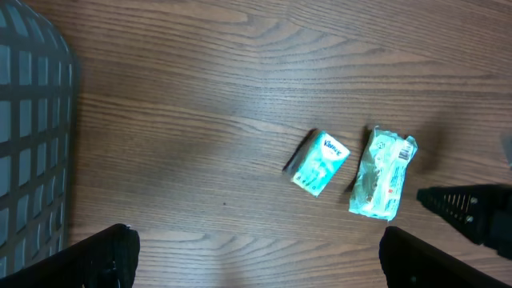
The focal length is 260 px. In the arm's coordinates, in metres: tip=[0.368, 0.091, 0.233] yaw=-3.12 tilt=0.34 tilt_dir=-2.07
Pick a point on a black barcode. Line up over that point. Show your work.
Black barcode: pixel (404, 154)
Spot straight below the gripper: (224, 139)
Gap right in the picture ≈ 0.241 m
Gap up in the picture ≈ -0.021 m
Picture right, in the arm's axes = (cos(yaw), sin(yaw)) = (cos(-3.12), sin(-3.12)) = (-1.000, -0.022)
Picture up, in the arm's axes = (-sin(yaw), cos(yaw)) = (0.022, -1.000)
Move = gap right × picture right + gap up × picture up = 0.241 × (-1.000, -0.022) + (-0.021) × (0.022, -1.000) = (-0.241, 0.016) m
Goal = tip + move = (0.368, 0.091) + (-0.241, 0.016) = (0.127, 0.107) m
Distance to move = √((-0.241)² + 0.016²) = 0.242 m
Lined up before moving (within 0.02 m)? 0.242 ≥ 0.02, so no
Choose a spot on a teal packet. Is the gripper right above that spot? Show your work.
Teal packet: pixel (318, 158)
Spot straight below the gripper: (224, 139)
Gap right in the picture ≈ 0.116 m
Gap up in the picture ≈ -0.022 m
Picture right, in the arm's axes = (cos(yaw), sin(yaw)) = (cos(-3.12), sin(-3.12)) = (-1.000, -0.022)
Picture up, in the arm's axes = (-sin(yaw), cos(yaw)) = (0.022, -1.000)
Move = gap right × picture right + gap up × picture up = 0.116 × (-1.000, -0.022) + (-0.022) × (0.022, -1.000) = (-0.116, 0.019) m
Goal = tip + move = (0.368, 0.091) + (-0.116, 0.019) = (0.252, 0.110) m
Distance to move = √((-0.116)² + 0.019²) = 0.118 m
Lined up (within 0.02 m)? 0.118 ≥ 0.02, so no
